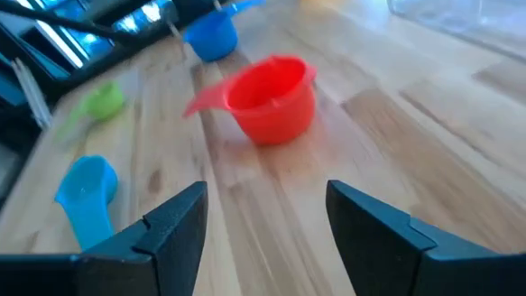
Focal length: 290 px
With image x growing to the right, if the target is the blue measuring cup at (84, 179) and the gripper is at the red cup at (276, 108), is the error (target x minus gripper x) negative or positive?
negative
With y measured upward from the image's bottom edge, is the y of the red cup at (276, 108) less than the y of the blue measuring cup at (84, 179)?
no
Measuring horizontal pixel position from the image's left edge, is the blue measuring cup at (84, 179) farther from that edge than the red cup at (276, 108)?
no
